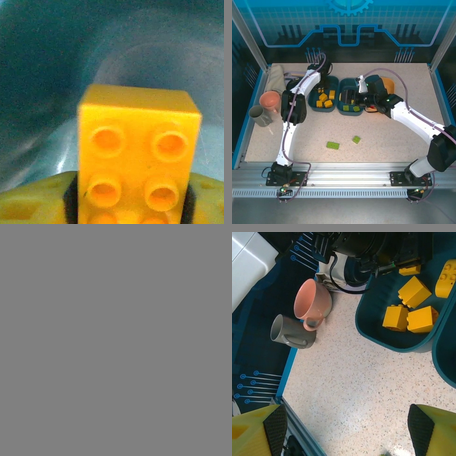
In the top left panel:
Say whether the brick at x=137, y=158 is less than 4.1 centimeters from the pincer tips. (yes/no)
yes
